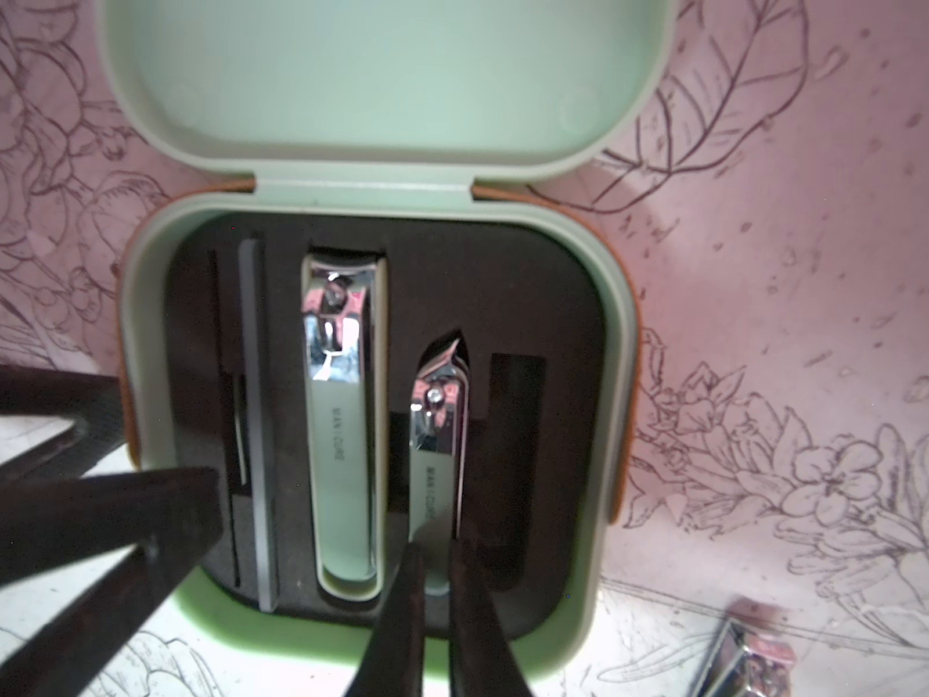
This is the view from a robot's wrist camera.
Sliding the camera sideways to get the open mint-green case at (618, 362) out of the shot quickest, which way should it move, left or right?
left
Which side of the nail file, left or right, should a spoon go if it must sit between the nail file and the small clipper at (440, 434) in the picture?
right
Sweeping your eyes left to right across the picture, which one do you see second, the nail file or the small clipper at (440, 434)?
the small clipper
